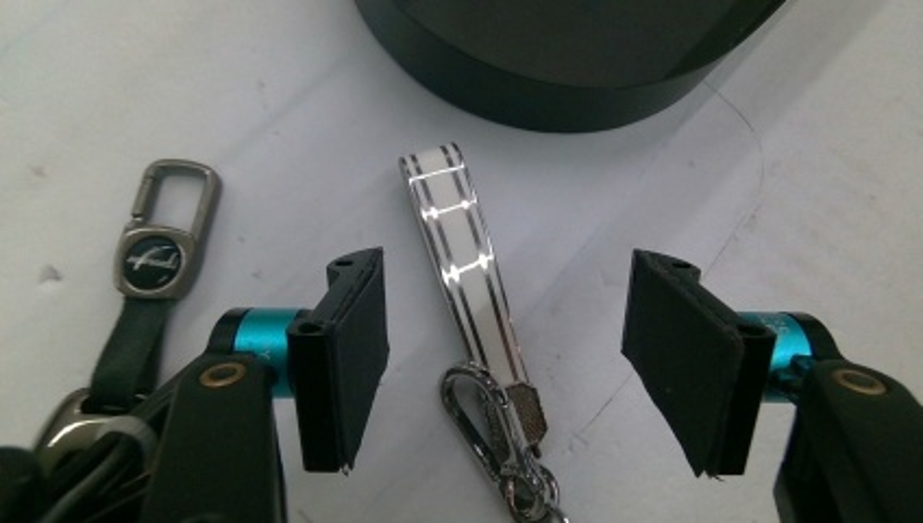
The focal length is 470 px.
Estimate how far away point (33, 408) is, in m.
0.130
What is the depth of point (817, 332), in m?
0.078
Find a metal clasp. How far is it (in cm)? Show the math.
Location: (157, 247)
Edge pixels: (146, 298), (184, 161)
Span in the image = √((184 - 146)² + (298 - 161)²) = 142 px
True span ≈ 4.2 cm
Distance from the camera = focal length · true span / span in the image = 470 · 4.2 / 142 = 13.9 cm
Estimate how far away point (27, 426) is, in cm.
12.9
